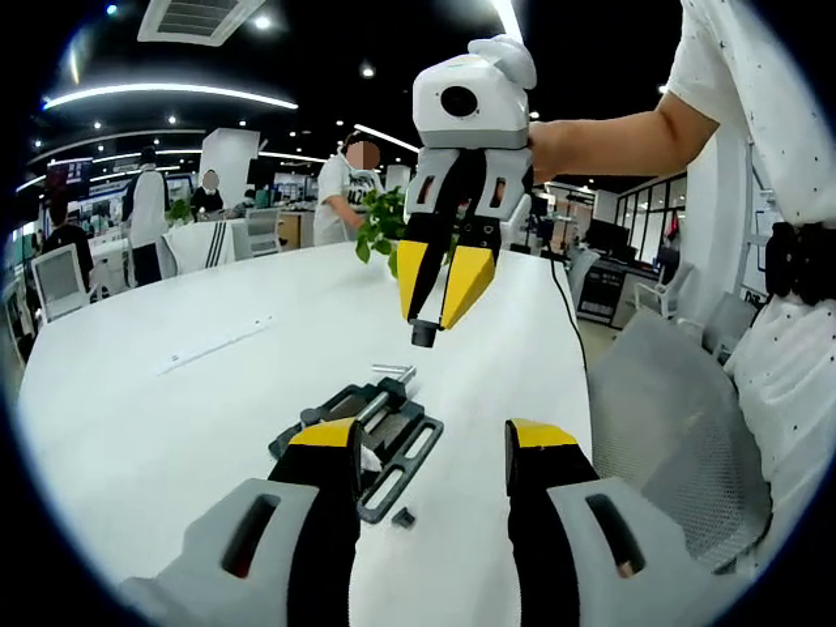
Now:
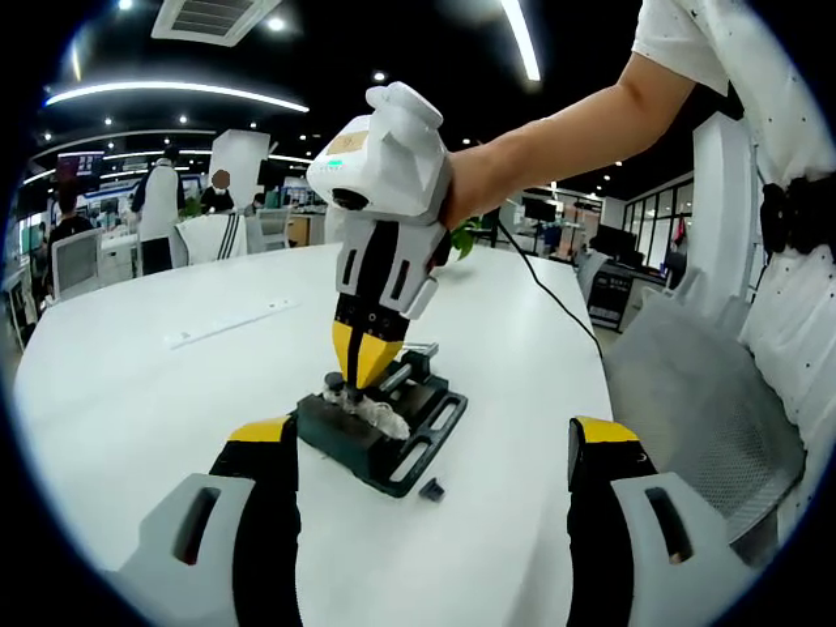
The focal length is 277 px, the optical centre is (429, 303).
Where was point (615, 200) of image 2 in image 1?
[608, 193]
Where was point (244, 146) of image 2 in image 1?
[234, 145]
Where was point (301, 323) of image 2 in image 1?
[285, 341]
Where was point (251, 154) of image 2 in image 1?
[241, 152]
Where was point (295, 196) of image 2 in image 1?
[286, 192]
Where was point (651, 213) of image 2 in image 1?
[644, 206]
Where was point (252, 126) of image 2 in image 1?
[242, 124]
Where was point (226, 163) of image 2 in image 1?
[216, 163]
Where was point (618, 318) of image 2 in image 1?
[611, 312]
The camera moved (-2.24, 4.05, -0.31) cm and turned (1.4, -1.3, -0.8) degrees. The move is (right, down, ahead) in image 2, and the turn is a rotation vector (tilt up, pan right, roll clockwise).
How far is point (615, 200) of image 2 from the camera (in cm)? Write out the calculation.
Match in image 1: (608, 193)
Lens distortion: too large to triangulate
Estimated depth ≈ 523.5 cm
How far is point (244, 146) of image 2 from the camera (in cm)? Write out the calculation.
Match in image 1: (234, 145)
Lens distortion: too large to triangulate
Estimated depth ≈ 378.6 cm
